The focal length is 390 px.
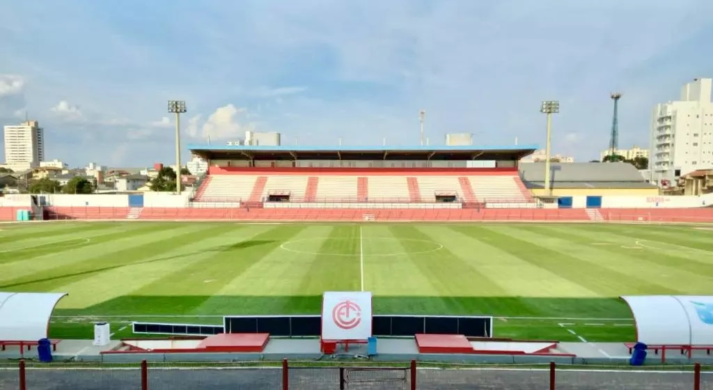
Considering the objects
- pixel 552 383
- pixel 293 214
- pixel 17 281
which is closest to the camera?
pixel 552 383

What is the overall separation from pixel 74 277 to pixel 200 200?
40.5 m

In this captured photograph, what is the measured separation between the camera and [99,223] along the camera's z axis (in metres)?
48.5

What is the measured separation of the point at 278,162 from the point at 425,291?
5439cm

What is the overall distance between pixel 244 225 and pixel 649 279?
126 ft

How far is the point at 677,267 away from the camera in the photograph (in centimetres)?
2316

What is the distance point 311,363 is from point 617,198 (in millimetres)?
63151

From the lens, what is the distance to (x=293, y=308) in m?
15.8

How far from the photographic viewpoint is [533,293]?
17969 mm

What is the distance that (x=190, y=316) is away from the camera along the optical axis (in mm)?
14844

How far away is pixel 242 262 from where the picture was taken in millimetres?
24500

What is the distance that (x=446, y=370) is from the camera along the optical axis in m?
9.95

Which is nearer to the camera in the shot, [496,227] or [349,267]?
[349,267]

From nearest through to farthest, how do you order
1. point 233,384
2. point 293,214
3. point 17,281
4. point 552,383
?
point 552,383
point 233,384
point 17,281
point 293,214

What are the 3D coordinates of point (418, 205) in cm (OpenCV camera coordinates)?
(915, 150, 5850)

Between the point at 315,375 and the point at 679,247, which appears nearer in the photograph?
the point at 315,375

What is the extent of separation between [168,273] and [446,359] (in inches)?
657

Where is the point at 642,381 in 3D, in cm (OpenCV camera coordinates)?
(694, 452, 957)

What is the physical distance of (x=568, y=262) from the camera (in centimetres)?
2494

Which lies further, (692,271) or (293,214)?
(293,214)

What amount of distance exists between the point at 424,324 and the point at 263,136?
63.8m

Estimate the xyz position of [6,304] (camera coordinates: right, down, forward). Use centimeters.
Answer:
(-1018, 319, 1146)

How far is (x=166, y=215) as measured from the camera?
55688 mm
